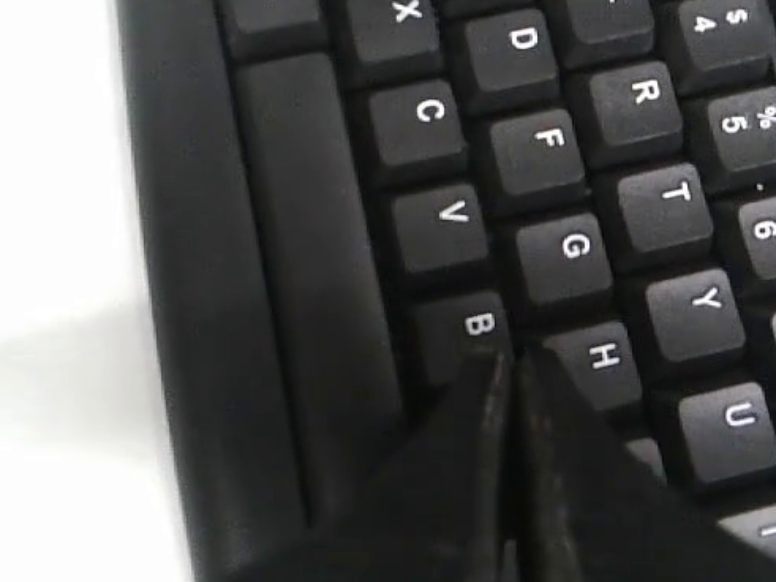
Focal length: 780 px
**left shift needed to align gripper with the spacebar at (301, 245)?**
yes

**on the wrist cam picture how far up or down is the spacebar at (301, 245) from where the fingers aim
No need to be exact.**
up: 3 cm

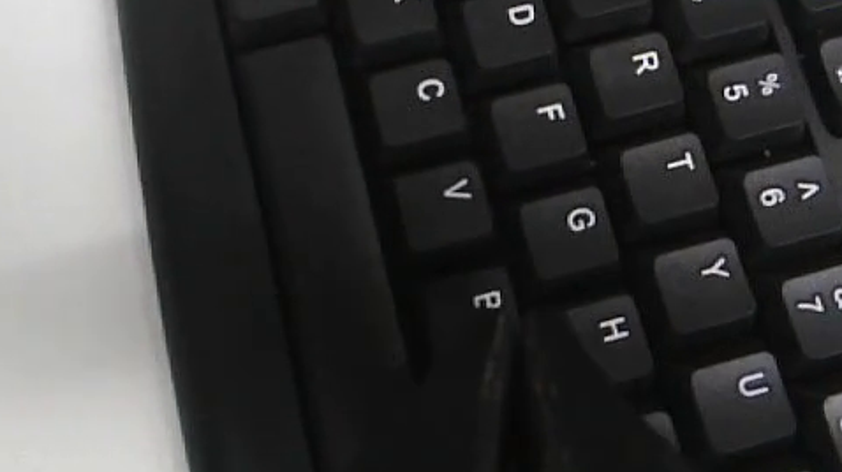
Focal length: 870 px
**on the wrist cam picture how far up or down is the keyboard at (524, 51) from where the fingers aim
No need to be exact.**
up: 4 cm

